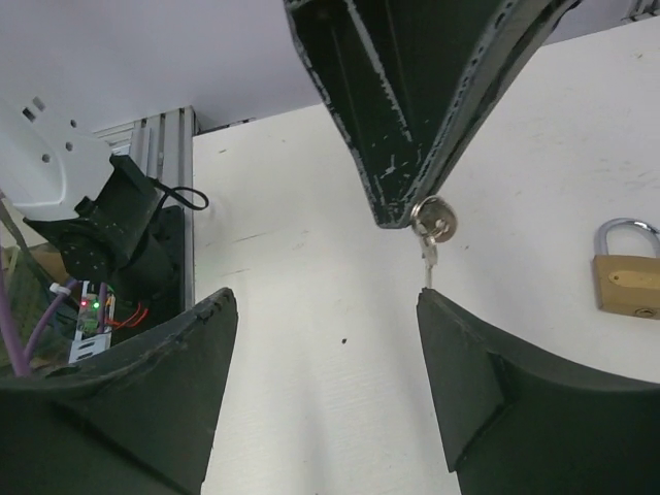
* **the padlock along-axis distance ahead of gripper (millimeters):** 111
* **the padlock offset from gripper (L/R) (millimeters; count right as positive):** +246
